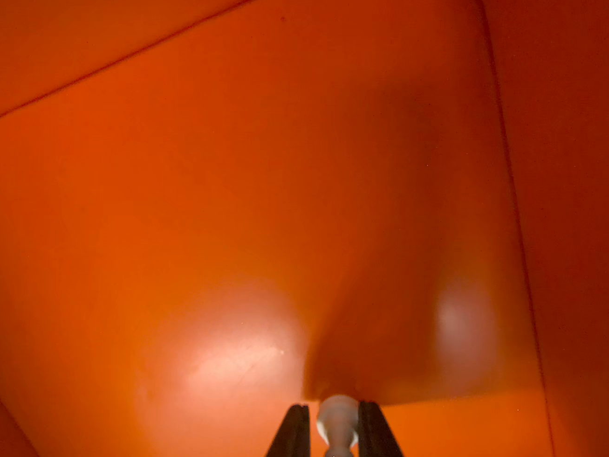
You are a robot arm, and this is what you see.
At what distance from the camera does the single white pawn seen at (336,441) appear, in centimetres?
I'd say 8.8 cm.
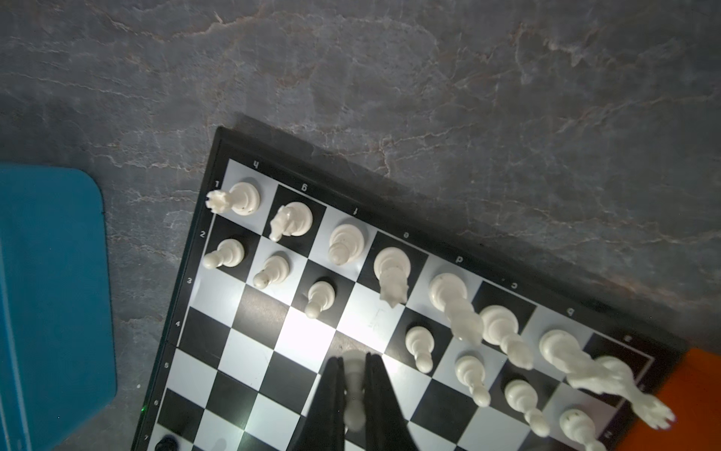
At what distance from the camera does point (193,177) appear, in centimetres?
I'd say 17.2 cm.
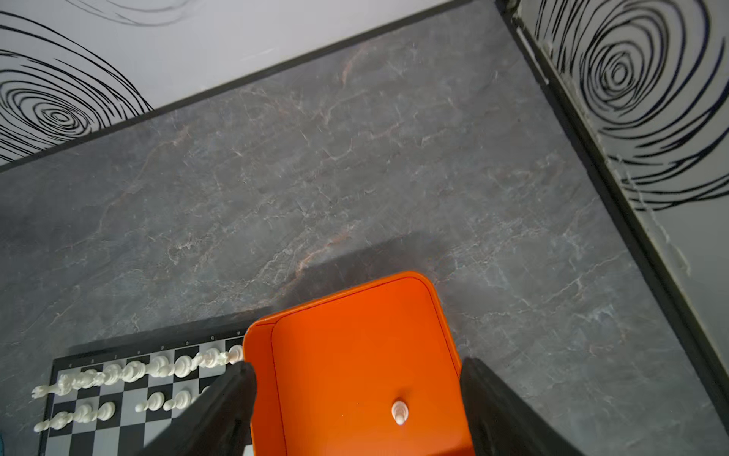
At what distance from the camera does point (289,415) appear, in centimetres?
I'd say 25.8 cm.
